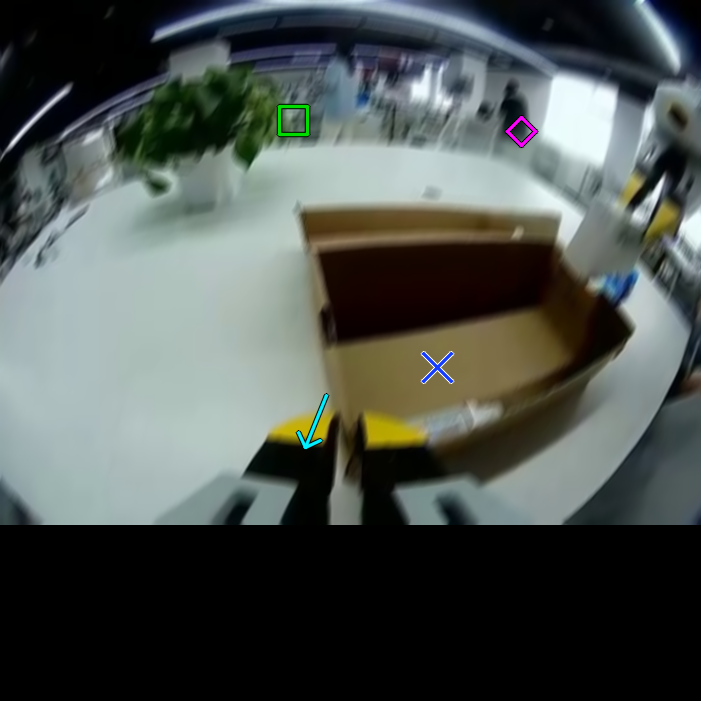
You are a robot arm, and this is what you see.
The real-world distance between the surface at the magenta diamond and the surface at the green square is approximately 283.6 cm.
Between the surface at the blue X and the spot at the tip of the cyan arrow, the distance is 18.2 cm.
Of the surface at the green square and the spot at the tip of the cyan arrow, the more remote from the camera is the surface at the green square.
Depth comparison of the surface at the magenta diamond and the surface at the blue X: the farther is the surface at the magenta diamond.
